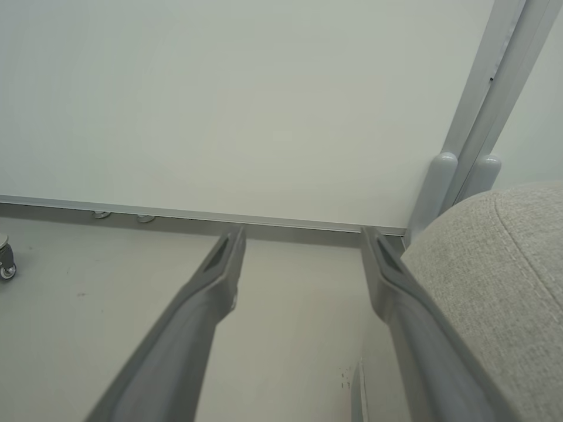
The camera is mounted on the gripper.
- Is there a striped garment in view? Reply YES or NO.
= NO
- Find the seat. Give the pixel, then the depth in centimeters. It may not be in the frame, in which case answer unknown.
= 533,281, 12.8 centimeters
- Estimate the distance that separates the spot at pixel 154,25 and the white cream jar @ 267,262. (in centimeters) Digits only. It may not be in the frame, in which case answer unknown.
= unknown
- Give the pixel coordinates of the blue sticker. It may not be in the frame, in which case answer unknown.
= unknown
